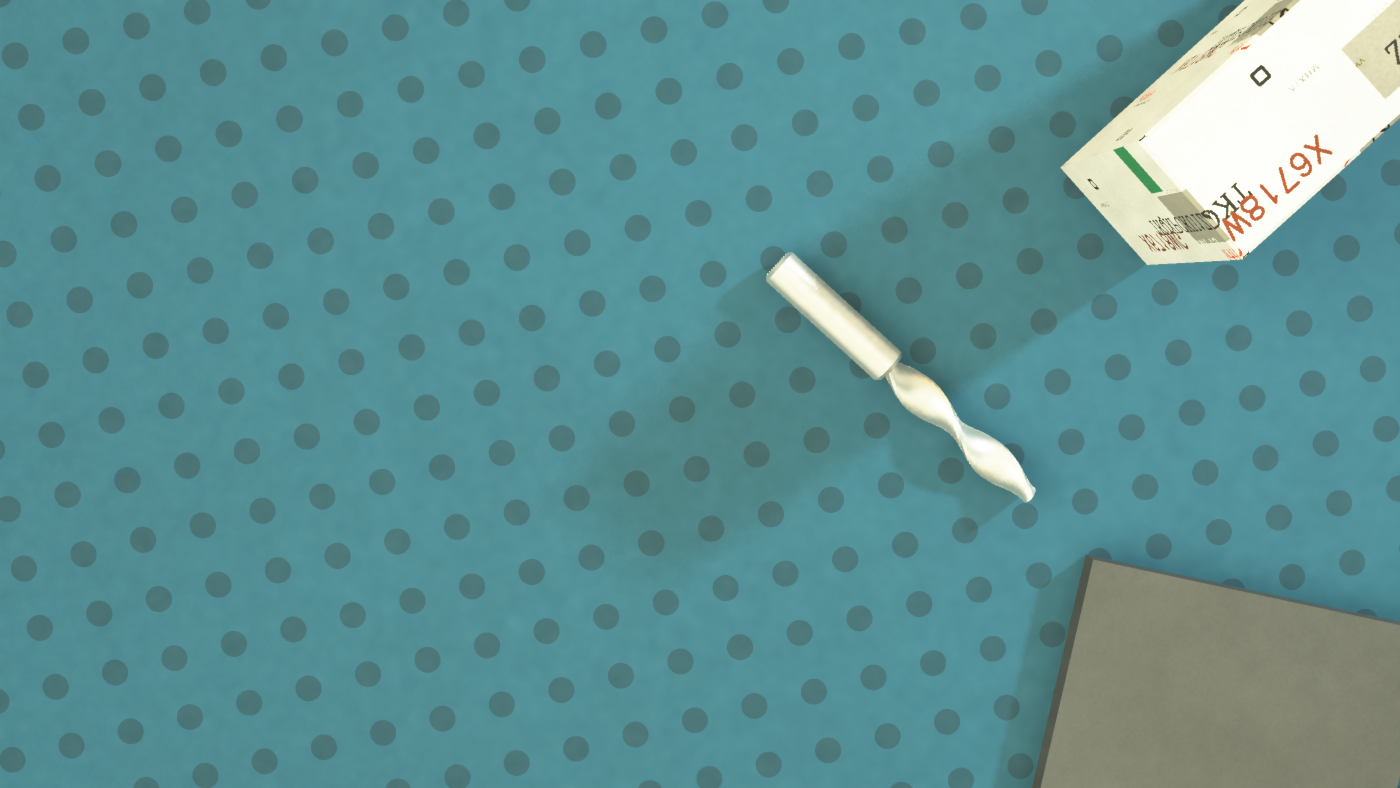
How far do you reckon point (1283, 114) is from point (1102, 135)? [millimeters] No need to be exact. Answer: 61 millimetres
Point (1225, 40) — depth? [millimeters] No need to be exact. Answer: 350 millimetres
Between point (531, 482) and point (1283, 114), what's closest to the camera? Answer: point (1283, 114)
